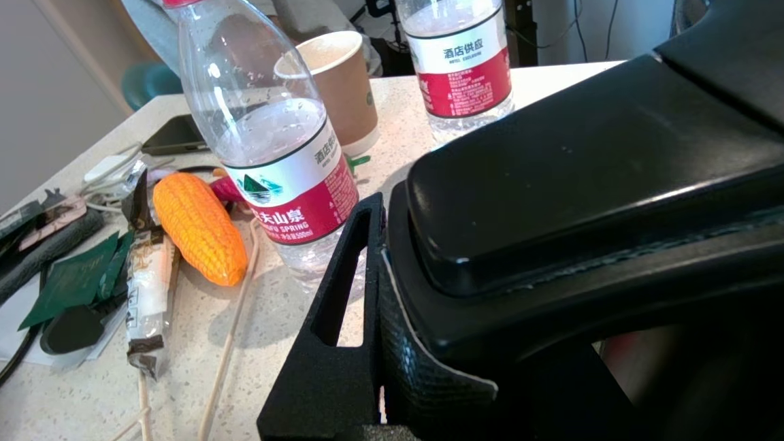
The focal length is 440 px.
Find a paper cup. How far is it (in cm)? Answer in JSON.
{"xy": [331, 52], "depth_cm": 39.6}
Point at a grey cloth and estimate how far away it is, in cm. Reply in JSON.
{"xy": [307, 11], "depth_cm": 78.3}
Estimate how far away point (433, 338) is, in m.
0.067
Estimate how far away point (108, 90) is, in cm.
165.5
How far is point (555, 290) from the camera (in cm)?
6.3
